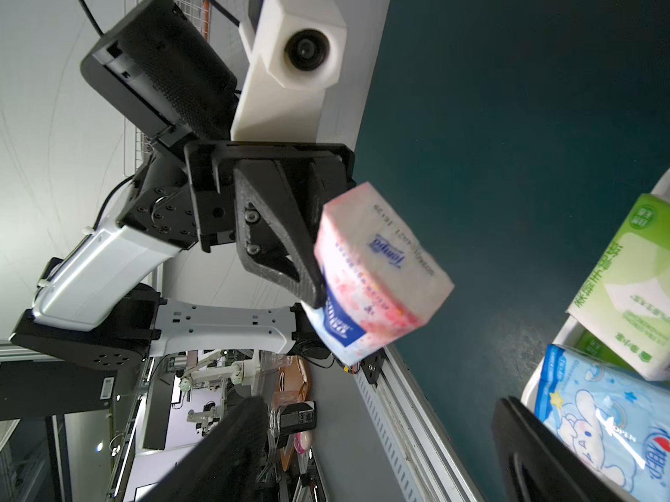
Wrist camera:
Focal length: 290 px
Which of the pink Tempo pack @ (x=365, y=306) or the light blue pack @ (x=635, y=428) leaves more empty space between itself and the bottom of the image?
The pink Tempo pack
Of the gripper's left or right sides in the wrist camera view, which one has the light blue pack @ (x=635, y=428)?
Right
Measured horizontally, which is nearer the right border of the photo: the light blue pack @ (x=635, y=428) or the pink Tempo pack @ (x=365, y=306)?
The light blue pack
Suppose the photo is turned upside down. Does the light blue pack @ (x=635, y=428) end up nearer the top than the pink Tempo pack @ (x=365, y=306)?
Yes
